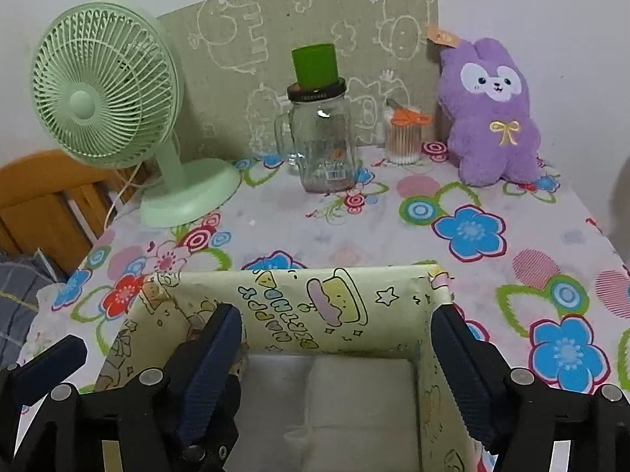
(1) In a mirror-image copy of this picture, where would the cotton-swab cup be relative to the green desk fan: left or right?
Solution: Left.
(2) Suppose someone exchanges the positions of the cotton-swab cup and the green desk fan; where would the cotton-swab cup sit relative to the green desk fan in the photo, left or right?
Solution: Left.
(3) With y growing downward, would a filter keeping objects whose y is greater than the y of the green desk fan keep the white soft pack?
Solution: Yes.
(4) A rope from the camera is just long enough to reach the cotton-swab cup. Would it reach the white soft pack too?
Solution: Yes.
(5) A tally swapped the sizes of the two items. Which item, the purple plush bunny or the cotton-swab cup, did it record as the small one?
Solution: The purple plush bunny.
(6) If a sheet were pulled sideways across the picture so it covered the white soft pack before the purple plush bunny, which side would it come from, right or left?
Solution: Left.
